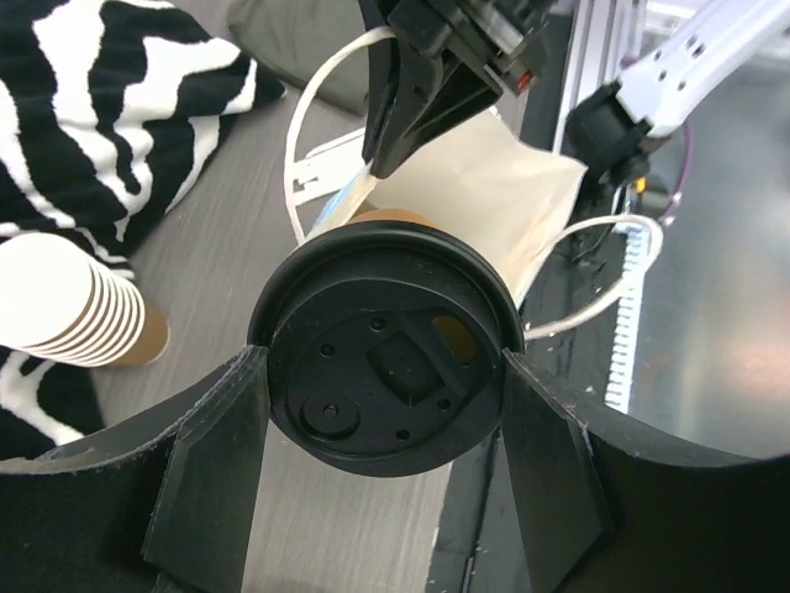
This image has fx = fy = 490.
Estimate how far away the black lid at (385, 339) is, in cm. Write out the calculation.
Actual size ≈ 8.0 cm
Edges: (342, 468), (423, 227)
Size in the image = √((423 - 342)² + (468 - 227)²) = 254 px
Depth = focal length × actual size / size in the image = 490 × 8.0 / 254 = 15.4 cm
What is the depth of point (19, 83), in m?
0.421
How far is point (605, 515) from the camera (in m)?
0.075
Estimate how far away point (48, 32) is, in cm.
44.2
